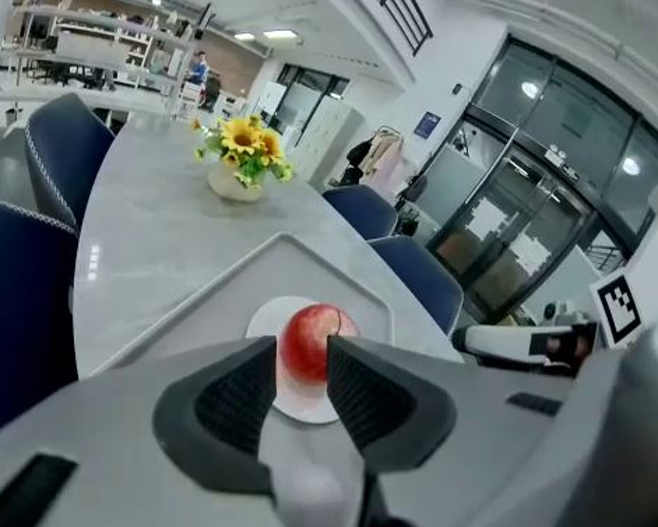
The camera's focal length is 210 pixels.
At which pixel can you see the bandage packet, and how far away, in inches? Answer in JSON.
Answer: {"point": null, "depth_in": null}
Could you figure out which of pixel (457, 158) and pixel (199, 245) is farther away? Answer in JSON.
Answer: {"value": "pixel (457, 158)"}
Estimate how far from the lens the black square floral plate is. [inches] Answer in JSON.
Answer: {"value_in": null}
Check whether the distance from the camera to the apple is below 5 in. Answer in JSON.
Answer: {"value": false}
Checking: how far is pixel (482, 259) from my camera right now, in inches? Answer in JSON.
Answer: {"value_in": 118.7}
